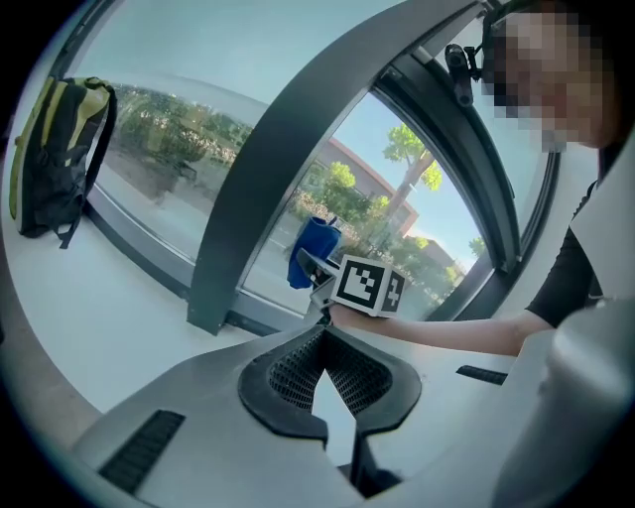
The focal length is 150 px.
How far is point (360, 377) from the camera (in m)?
0.07
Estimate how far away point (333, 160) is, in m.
0.30
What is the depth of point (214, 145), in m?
0.24
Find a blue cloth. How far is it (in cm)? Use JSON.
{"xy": [318, 237], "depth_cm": 27.4}
